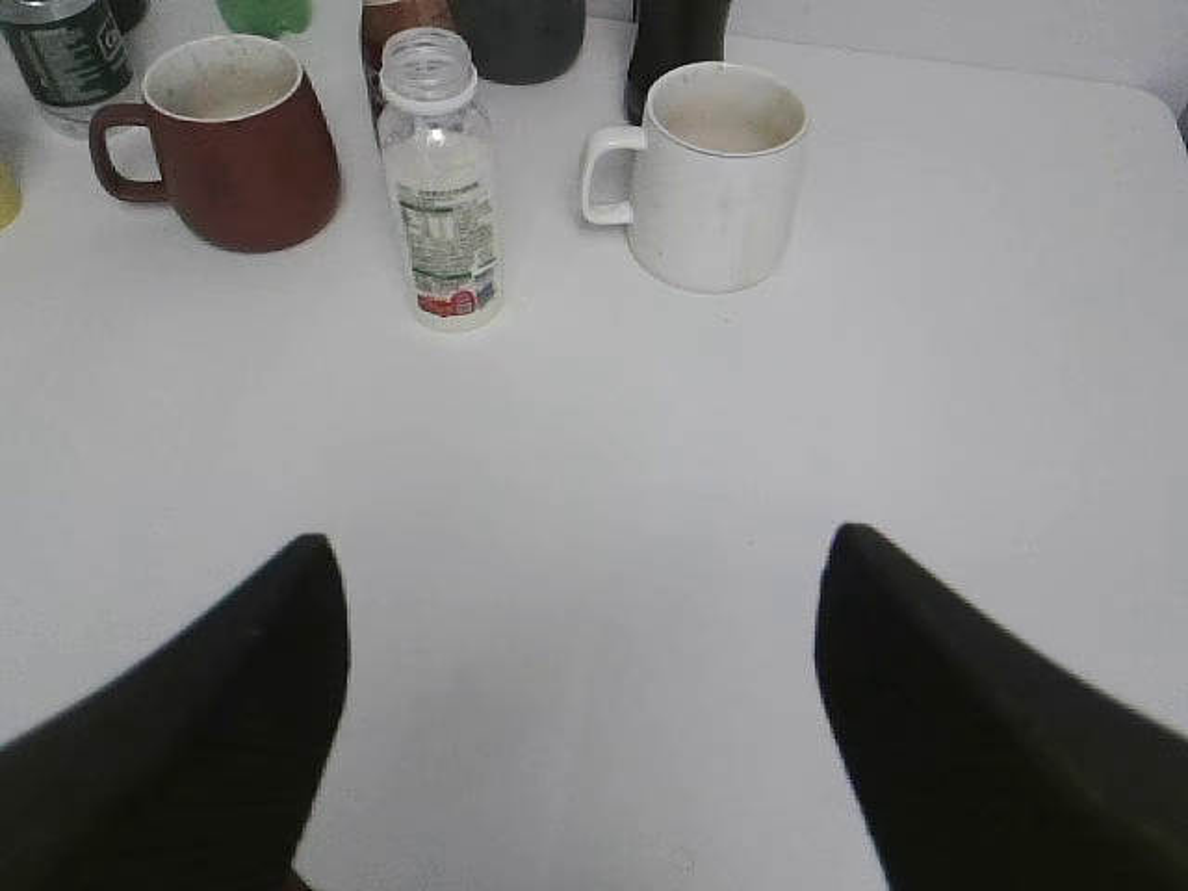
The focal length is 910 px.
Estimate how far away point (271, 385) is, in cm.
43.6
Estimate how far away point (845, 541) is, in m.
0.11
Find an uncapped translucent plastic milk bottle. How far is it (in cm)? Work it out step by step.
Position in the image: (440, 182)
Edge pixels: (386, 181), (491, 168)
Size in pixels = √((491 - 386)² + (181 - 168)²) = 106 px
Real size ≈ 4.6 cm
Depth = focal length × real size / size in pixels = 910 × 4.6 / 106 = 39.5 cm
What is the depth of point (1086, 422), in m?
0.44
